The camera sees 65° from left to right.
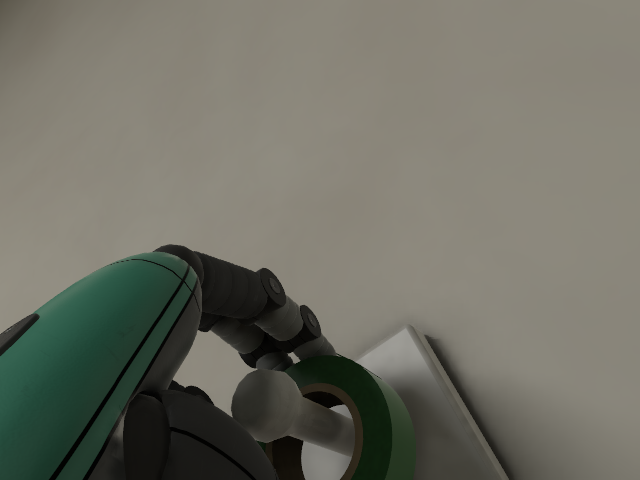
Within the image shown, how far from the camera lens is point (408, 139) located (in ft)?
0.986

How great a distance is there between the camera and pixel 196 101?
0.439m

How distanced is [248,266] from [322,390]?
154mm

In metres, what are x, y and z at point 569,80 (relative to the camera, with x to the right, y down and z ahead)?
(0.129, -0.082, 0.261)

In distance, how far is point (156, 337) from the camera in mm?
105

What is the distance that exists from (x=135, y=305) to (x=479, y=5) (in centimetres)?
29.5

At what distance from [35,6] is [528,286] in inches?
34.40

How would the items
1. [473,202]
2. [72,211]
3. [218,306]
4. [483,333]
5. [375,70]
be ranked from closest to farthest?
[218,306] < [483,333] < [473,202] < [375,70] < [72,211]

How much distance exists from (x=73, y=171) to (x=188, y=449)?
1.588ft

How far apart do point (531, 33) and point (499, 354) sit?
0.182 meters

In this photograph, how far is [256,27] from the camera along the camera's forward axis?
0.436 metres

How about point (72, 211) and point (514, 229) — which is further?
point (72, 211)

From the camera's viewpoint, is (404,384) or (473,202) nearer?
(404,384)

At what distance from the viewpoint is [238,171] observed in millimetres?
371

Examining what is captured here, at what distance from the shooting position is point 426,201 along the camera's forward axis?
27.7cm

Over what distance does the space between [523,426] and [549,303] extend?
54 mm

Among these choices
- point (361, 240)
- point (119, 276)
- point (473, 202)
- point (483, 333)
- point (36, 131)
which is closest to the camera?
point (119, 276)

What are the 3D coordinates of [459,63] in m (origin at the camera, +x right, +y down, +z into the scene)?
(0.084, -0.106, 0.303)

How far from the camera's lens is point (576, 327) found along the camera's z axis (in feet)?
0.700

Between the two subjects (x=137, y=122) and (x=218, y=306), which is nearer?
(x=218, y=306)

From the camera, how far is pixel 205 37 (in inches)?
18.73

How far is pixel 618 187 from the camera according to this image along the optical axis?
8.94 inches

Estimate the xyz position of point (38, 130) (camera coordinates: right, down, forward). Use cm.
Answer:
(-33.0, -12.8, 59.4)
